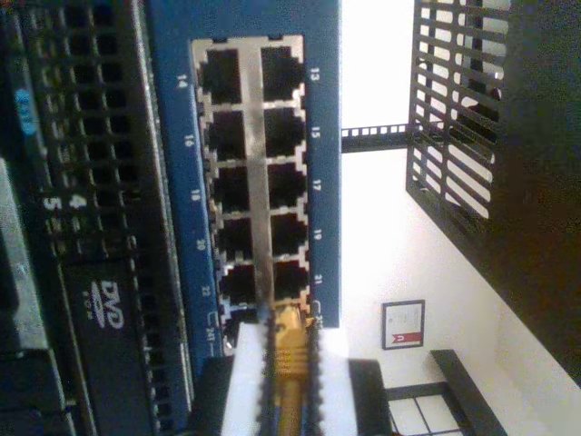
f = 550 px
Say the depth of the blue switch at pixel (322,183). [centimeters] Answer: 14.5 centimeters
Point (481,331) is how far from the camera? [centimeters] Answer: 538.7 centimeters
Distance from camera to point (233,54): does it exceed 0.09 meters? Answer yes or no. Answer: yes
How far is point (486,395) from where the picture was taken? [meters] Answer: 4.950 meters
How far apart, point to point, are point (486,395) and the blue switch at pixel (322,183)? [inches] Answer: 210.0 inches
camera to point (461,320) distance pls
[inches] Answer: 209.7 inches
